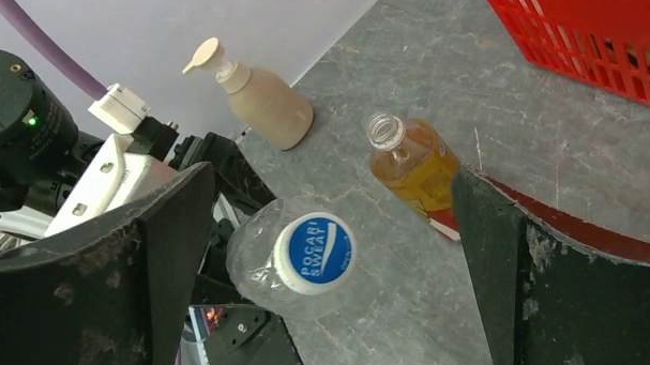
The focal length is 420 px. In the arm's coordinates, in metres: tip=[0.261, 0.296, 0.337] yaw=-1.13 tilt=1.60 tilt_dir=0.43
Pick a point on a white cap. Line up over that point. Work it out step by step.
White cap: pixel (314, 251)
Going straight down, the gripper lands at: (537, 349)
Error right in the image ≈ -0.021 m
Error up in the image ≈ -0.017 m, after correcting for the viewing angle (in raw pixels, the point is above the landing spot)
Image right, in the arm's axes = (cos(yaw), sin(yaw)) = (cos(-1.13), sin(-1.13)) = (0.427, -0.904)
Image up, in the arm's axes = (-sin(yaw), cos(yaw)) = (0.904, 0.427)
Move = error right * image right + error up * image up = -0.021 * (0.427, -0.904) + (-0.017) * (0.904, 0.427) = (-0.024, 0.012) m
Goal = tip + move = (0.261, 0.296) + (-0.024, 0.012) = (0.237, 0.308) m
Length of the move = sqrt((-0.024)^2 + 0.012^2) = 0.027 m
Lined up already (within 0.02 m)? 0.027 >= 0.02, so no
